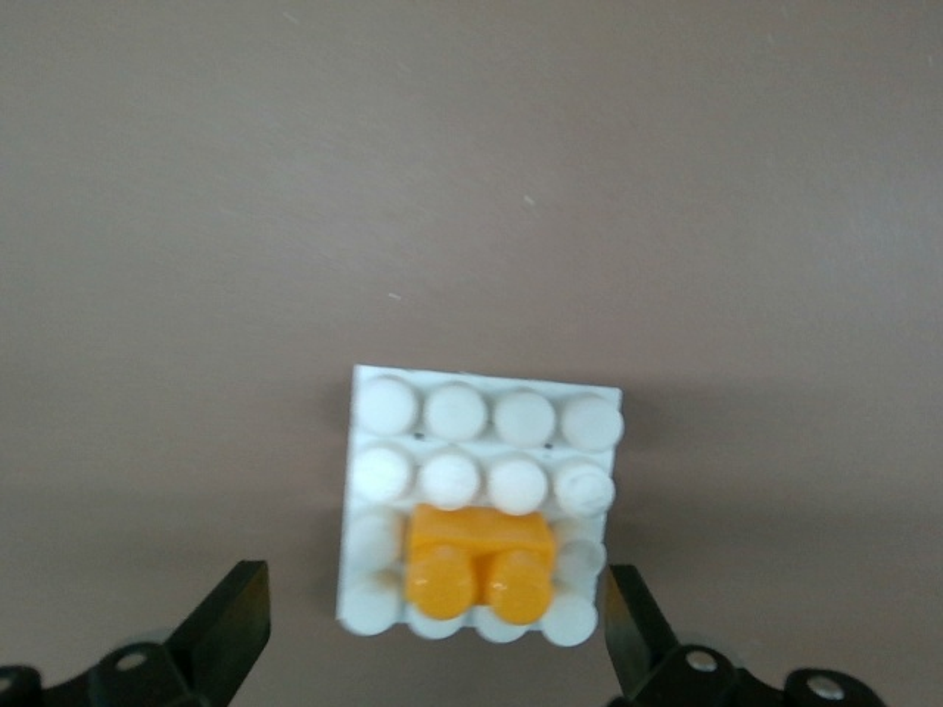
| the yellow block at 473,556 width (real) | 4.0 cm. |
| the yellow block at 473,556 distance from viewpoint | 23.8 cm. |
